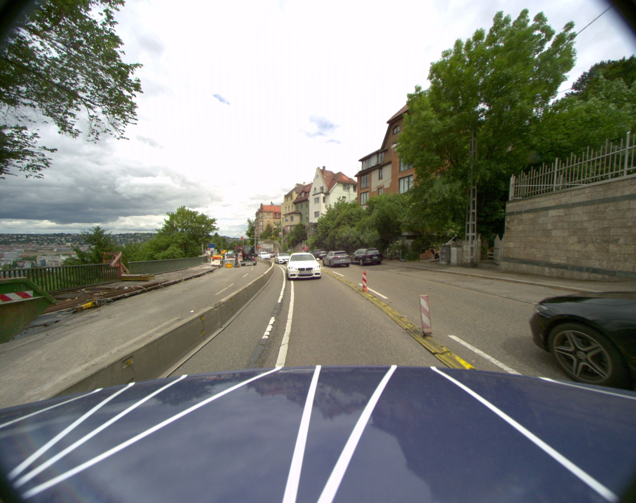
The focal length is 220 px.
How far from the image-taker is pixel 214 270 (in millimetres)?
22036

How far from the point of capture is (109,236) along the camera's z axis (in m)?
31.4

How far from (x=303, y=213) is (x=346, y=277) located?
55.8m

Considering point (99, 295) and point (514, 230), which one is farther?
point (514, 230)

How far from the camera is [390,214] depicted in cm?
2058

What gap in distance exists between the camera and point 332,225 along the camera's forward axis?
116ft

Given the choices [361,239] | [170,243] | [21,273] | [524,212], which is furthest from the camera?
[170,243]

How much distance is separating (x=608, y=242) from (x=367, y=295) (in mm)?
7405

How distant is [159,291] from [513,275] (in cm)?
1668

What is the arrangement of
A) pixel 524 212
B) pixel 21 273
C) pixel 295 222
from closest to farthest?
pixel 21 273 < pixel 524 212 < pixel 295 222

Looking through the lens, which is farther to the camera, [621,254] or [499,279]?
[499,279]

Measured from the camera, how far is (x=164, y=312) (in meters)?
6.79

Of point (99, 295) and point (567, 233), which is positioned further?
point (99, 295)

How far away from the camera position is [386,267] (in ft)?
56.9

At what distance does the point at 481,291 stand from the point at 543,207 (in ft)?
15.8

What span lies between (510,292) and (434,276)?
4.41 metres

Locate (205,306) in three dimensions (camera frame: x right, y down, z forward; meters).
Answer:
(-3.69, 1.71, 7.24)

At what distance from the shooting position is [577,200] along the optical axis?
7.66m

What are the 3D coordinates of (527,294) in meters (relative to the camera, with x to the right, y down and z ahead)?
(6.43, 1.24, 6.89)

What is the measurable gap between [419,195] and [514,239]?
507cm

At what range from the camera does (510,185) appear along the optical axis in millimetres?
11844

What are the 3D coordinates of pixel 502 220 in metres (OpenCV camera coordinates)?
(10.70, -1.97, 13.03)

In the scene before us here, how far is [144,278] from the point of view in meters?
13.0
